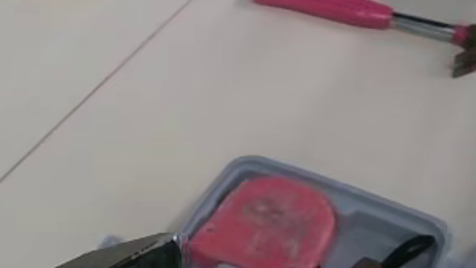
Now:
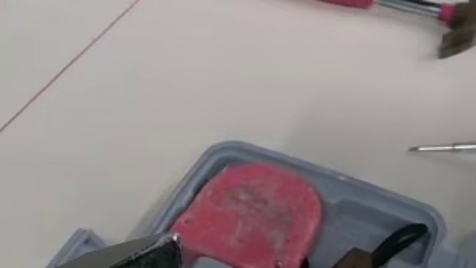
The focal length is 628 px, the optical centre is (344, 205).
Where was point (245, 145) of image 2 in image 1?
[264, 160]
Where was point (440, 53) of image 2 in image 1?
[453, 72]
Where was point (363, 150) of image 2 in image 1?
[377, 165]
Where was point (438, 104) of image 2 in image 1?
[450, 121]
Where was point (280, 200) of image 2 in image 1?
[296, 211]
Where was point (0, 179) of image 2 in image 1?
[38, 190]
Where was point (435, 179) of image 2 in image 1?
[445, 193]
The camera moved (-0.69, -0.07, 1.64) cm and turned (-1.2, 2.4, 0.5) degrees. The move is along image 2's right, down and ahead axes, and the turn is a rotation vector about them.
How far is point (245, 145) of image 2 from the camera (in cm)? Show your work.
Same point in image 1: (264, 160)
Lens distortion: small
Corrected for the turn = (264, 160) rotated by (1.2, -2.4, -0.5) degrees = (236, 147)
Disparity in x = 236 - 245 = -9 px, too small to triangulate
Depth: about 29.7 cm
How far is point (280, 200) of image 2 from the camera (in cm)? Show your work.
Same point in image 1: (296, 211)
Lens distortion: small
Corrected for the turn = (296, 211) rotated by (1.2, -2.4, -0.5) degrees = (269, 198)
Disparity in x = 269 - 280 = -11 px
Pixels from centre = 269 - 344 = -75 px
Depth = (focal length * move right - pixels from centre * move ahead) / disparity = (628 * (-0.69) - (-75) * 1.64) / (-11) = (-433.32 - (-123)) / (-11) = -310.32 / (-11) = 28.2 cm
